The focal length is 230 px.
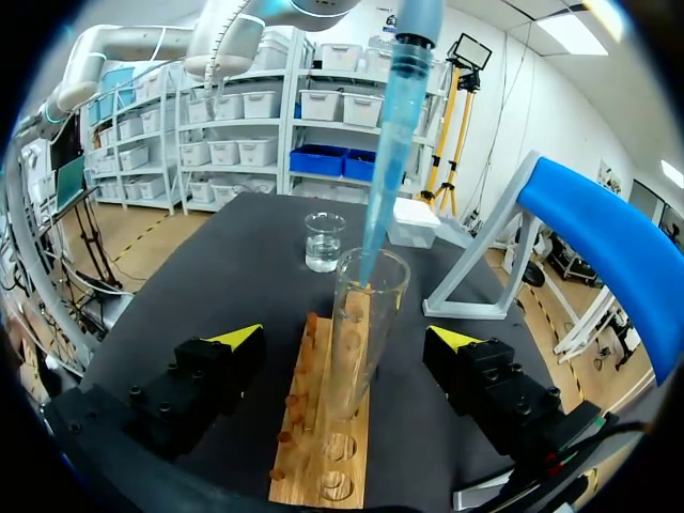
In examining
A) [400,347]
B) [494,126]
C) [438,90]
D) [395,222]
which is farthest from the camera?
[494,126]

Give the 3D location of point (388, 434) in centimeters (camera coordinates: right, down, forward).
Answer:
(4.2, 18.7, 16.9)

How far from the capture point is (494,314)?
0.313 metres

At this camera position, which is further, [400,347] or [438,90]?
[438,90]

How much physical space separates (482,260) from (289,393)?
1.620 feet

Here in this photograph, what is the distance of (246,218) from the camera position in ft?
1.646

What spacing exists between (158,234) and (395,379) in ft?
7.754

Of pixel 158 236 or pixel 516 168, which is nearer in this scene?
pixel 158 236

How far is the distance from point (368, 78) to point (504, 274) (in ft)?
7.003

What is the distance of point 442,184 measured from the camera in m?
1.781

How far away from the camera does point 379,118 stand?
1505 mm

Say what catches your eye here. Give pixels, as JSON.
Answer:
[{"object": "clear test tube", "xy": [360, 321]}]

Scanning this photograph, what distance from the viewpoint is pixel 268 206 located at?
1.864 feet

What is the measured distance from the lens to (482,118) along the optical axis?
5.664ft

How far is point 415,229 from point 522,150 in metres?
2.586

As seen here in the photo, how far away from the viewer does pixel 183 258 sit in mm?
347

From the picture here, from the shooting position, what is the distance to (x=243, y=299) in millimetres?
299

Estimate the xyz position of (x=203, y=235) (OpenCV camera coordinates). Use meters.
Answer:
(-0.309, -0.031, 0.417)
